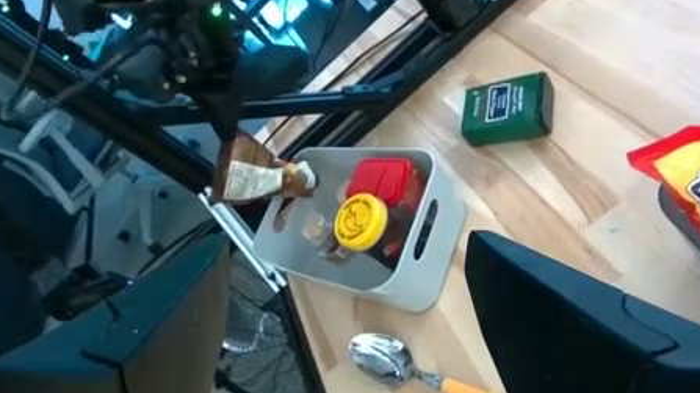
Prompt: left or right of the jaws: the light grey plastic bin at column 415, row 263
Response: Right

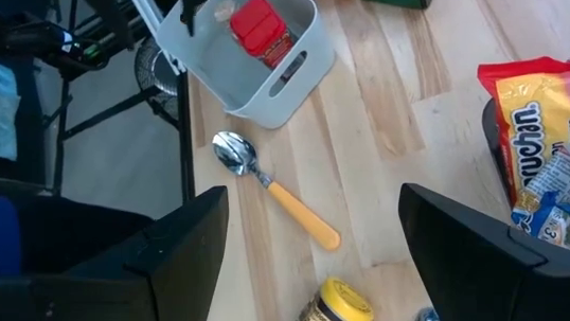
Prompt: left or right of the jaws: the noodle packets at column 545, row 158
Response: Right

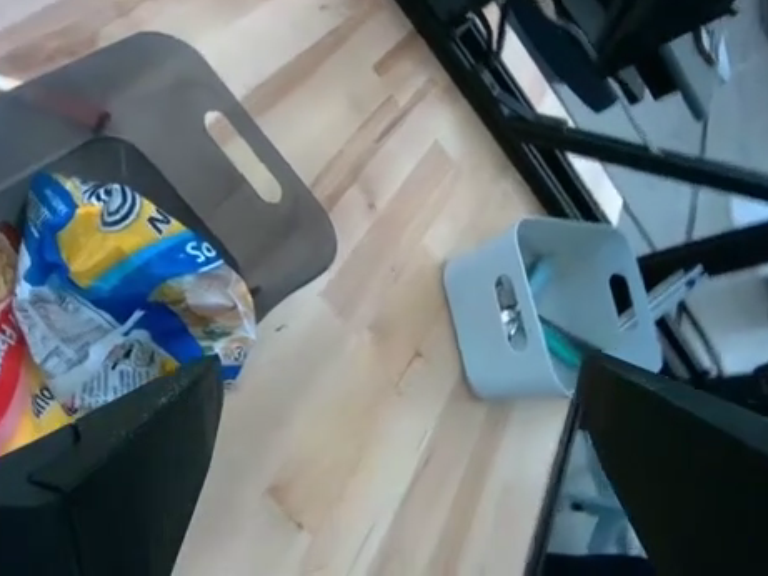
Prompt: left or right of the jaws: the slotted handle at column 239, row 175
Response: Left

